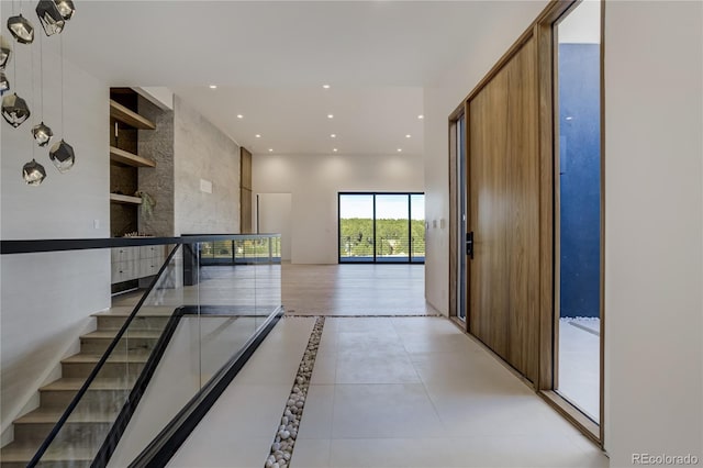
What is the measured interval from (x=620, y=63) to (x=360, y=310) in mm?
4122

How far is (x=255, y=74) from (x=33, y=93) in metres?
2.31

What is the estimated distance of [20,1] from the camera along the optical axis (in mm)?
2729

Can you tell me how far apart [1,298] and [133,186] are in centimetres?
627

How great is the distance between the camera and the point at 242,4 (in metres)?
2.81

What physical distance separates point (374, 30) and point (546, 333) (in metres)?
3.01

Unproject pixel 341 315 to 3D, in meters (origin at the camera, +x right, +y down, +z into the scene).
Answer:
(-0.15, 1.14, 4.61)

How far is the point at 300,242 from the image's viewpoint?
1200 centimetres

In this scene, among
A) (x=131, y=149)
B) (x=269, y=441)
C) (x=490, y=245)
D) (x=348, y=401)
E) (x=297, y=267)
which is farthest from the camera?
(x=297, y=267)

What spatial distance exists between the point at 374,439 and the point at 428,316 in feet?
9.20

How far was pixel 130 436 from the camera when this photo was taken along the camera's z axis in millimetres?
1835

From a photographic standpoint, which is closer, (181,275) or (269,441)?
(269,441)

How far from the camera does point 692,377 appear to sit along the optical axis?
1.12 m

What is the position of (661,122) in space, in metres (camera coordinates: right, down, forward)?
(1.14, -0.41, 1.22)

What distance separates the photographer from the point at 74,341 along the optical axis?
2.47 m

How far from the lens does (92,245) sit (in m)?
1.48

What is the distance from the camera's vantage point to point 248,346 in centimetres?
323

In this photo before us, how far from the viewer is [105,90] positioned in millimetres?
4492

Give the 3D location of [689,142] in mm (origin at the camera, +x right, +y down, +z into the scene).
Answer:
(1145, -311, 1122)

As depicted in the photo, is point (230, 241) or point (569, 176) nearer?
point (230, 241)

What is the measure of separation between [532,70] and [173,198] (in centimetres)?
655

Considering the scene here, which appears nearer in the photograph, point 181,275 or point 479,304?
point 181,275

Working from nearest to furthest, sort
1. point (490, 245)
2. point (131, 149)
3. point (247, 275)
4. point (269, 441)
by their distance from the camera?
point (269, 441), point (490, 245), point (247, 275), point (131, 149)
